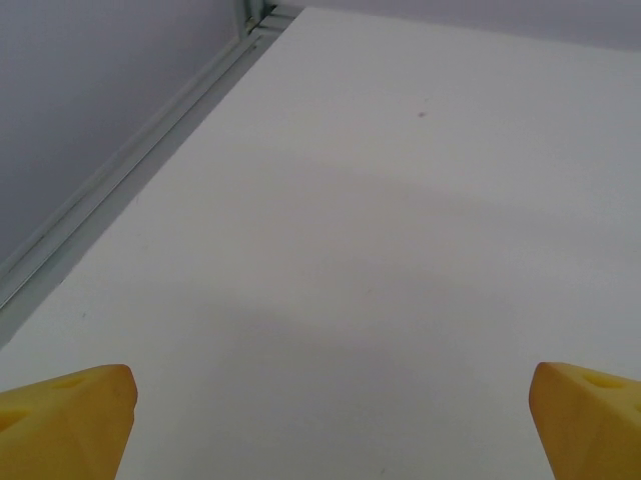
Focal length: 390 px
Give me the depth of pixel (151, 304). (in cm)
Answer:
The depth is 19.9 cm.
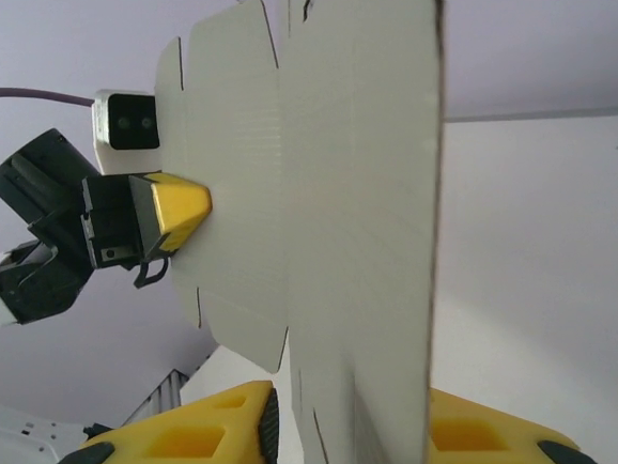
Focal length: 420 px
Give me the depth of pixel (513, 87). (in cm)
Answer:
The depth is 59.7 cm.
